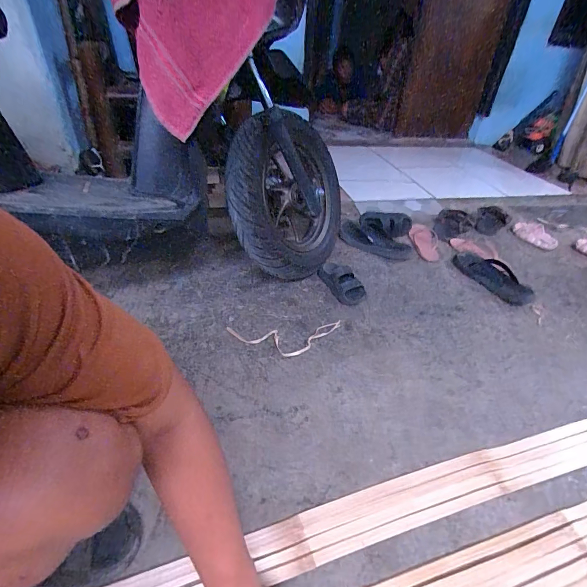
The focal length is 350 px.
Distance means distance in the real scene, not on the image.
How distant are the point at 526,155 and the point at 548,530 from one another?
2.50m

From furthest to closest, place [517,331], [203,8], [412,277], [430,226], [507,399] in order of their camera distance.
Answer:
[430,226], [412,277], [517,331], [507,399], [203,8]

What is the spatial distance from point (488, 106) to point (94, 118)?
2313 mm

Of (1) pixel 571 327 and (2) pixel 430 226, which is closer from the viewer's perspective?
(1) pixel 571 327

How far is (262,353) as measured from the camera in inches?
33.76

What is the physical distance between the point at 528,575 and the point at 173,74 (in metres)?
1.03

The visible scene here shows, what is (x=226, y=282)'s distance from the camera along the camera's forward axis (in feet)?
3.53

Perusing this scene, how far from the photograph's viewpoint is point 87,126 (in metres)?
1.44

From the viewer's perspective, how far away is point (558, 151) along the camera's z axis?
2.06 meters

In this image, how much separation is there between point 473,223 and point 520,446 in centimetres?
101.3

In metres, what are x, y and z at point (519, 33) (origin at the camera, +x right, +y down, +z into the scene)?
(1.304, -1.498, 2.034)

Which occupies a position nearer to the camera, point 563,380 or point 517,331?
point 563,380

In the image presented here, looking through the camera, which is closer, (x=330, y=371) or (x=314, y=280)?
(x=330, y=371)

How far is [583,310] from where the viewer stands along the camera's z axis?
3.550ft

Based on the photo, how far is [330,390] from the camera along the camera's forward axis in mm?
789

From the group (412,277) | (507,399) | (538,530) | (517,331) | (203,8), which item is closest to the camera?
(203,8)

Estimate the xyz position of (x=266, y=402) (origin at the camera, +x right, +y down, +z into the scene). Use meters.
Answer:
(-0.057, 0.231, 0.745)

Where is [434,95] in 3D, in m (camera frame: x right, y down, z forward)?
(0.864, -1.210, 2.155)

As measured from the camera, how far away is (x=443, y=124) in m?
2.31

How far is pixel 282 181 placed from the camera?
109.1cm

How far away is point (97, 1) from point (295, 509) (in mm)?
1798

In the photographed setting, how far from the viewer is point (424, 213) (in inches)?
59.10

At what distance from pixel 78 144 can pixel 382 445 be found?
1.59 meters
